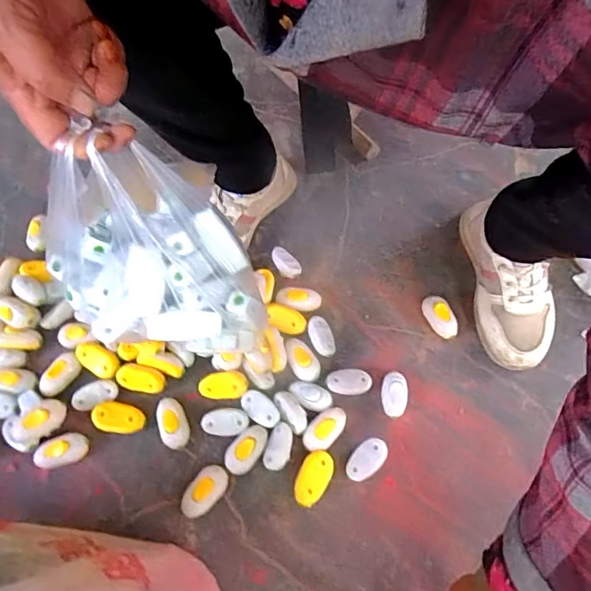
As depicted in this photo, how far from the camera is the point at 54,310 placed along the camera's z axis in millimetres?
626

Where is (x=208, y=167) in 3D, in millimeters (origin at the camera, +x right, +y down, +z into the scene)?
(-73, -107, 388)

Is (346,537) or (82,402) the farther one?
(82,402)

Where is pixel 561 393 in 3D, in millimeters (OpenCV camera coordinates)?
(326, 120, 574)

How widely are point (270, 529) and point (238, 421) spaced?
123 mm

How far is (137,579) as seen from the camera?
368 mm

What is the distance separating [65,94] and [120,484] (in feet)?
1.482

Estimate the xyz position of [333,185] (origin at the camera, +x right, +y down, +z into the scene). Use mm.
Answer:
(60, -172, 730)

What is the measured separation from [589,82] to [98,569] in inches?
17.08

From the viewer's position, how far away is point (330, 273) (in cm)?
66.0

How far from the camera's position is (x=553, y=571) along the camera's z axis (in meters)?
0.310

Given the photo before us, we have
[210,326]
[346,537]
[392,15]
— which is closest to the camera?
[392,15]

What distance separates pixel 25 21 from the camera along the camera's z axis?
23.6 centimetres

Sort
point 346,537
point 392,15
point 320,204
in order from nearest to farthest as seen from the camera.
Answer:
point 392,15 → point 346,537 → point 320,204

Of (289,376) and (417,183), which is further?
(417,183)

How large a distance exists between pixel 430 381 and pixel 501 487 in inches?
5.39

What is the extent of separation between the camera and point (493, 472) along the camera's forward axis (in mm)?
534

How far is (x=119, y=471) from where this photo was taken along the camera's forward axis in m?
0.556

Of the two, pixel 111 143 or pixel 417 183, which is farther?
pixel 417 183

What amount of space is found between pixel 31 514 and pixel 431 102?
0.591 meters

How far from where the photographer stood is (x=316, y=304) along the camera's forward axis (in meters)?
0.619

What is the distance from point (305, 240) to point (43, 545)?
0.475 m

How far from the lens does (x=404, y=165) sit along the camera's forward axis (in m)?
0.744
